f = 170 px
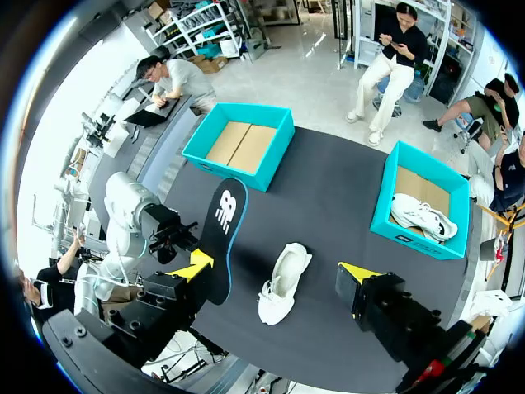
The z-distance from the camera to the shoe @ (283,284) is 0.44 m.
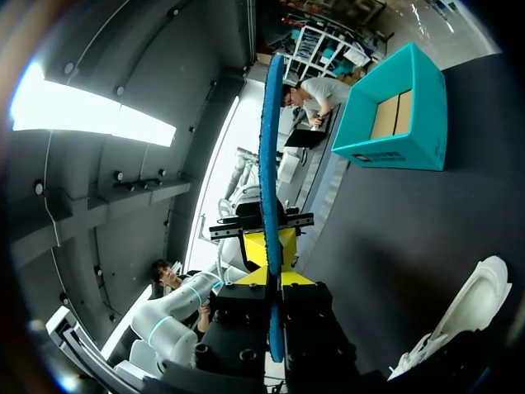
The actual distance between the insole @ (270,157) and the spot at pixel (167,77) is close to 3.68 m.
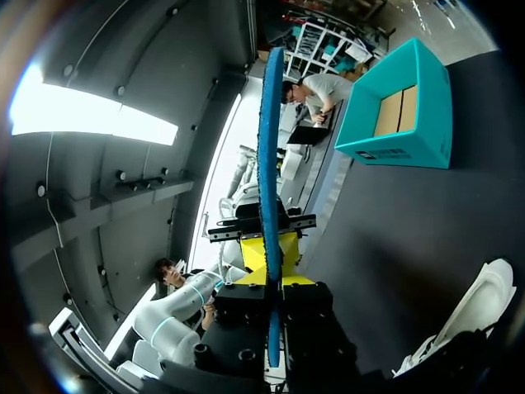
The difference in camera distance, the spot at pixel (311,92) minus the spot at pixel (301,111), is -2.50 m.
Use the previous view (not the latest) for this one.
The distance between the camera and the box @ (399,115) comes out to 0.38 m.
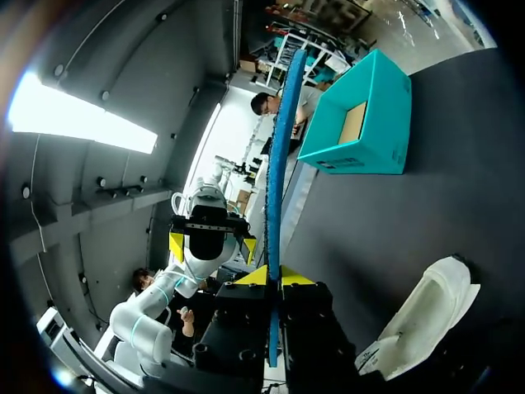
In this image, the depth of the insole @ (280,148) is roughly 0.08 m.
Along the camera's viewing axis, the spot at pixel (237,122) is 4.46 m out.
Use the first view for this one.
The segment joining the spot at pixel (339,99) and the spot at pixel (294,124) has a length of 0.69 m.
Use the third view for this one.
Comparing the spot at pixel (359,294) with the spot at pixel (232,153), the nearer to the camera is the spot at pixel (359,294).
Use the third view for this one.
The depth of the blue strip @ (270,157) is 0.08 m.
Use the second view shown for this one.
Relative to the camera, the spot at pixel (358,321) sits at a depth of 0.30 m.
